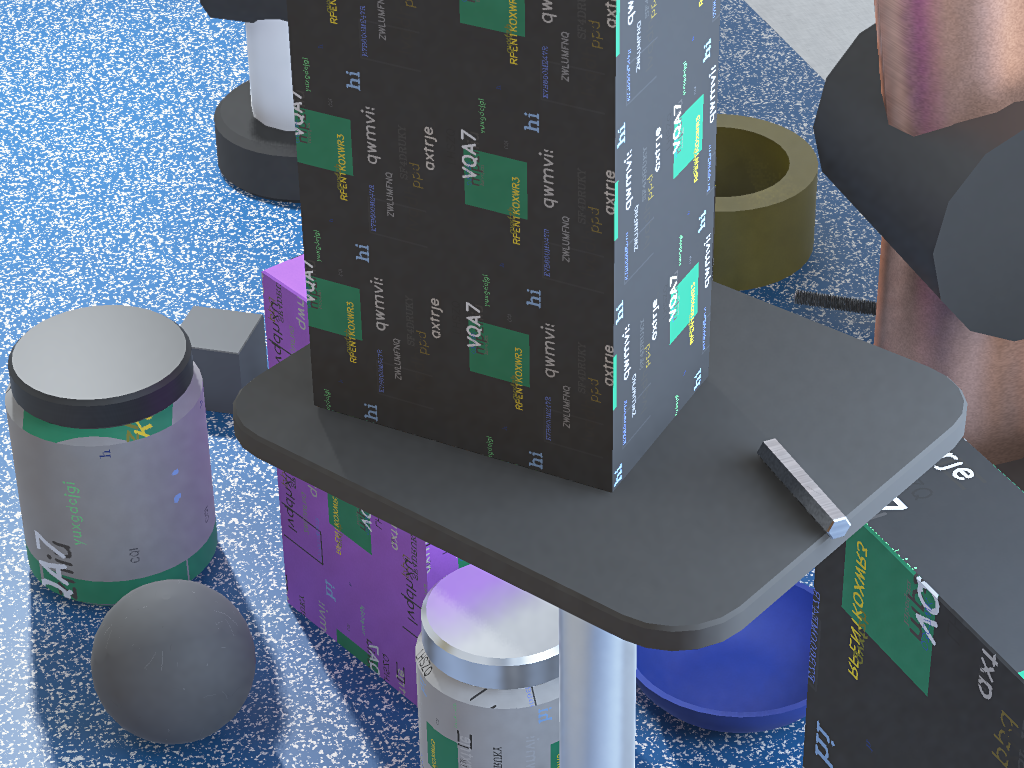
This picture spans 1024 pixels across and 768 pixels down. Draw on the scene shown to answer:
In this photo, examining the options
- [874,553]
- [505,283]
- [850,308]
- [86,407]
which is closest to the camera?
[505,283]

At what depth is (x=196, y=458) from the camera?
114.1 cm

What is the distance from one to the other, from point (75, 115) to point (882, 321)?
572mm

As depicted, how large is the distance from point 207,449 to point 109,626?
0.402 feet

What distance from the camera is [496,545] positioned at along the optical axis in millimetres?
681

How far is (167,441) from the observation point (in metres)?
1.119

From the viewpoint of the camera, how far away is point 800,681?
110.4 centimetres

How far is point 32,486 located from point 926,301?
1.287 ft

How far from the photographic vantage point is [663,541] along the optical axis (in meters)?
0.681

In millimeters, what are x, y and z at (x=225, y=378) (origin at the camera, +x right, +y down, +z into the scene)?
(-138, -3, 1271)

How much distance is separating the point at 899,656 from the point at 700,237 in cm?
20.1

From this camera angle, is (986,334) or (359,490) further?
(986,334)

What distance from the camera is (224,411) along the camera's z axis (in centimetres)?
128.3

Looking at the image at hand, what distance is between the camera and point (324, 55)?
669 millimetres

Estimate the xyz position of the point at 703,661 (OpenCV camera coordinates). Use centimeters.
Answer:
(8.1, 11.7, 111.7)

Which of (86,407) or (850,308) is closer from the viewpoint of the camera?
(86,407)

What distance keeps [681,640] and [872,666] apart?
228 millimetres

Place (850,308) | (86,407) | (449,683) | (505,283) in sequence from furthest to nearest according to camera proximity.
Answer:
(850,308), (86,407), (449,683), (505,283)

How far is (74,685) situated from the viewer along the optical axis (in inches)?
43.94

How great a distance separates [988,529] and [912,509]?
1.00 inches

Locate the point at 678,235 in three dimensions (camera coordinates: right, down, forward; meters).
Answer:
(0.044, -0.039, 0.694)

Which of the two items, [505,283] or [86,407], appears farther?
[86,407]

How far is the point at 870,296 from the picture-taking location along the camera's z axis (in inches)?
53.69
